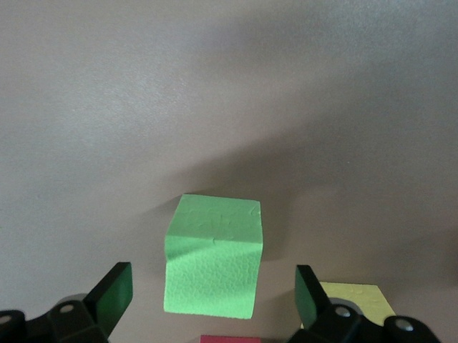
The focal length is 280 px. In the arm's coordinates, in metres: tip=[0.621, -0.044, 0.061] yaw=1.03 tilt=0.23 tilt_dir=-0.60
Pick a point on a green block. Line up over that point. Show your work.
Green block: at (213, 256)
Where the gripper would land: (214, 271)
Gap right in the image: about -0.001 m
Gap up in the image: about 0.011 m
Image right, in the arm's axes = (cos(yaw), sin(yaw)) = (cos(1.03), sin(1.03)) = (0.515, 0.857)
Image up, in the arm's axes = (-sin(yaw), cos(yaw)) = (-0.857, 0.515)
Move = gap right * image right + gap up * image up = -0.001 * (0.515, 0.857) + 0.011 * (-0.857, 0.515) = (-0.010, 0.005) m
New position = tip + move = (0.621, -0.044) + (-0.010, 0.005) = (0.611, -0.039) m
Length of the move = sqrt((-0.010)^2 + 0.005^2) = 0.011 m
Already lined up (within 0.02 m)? 0.011 < 0.02, so yes
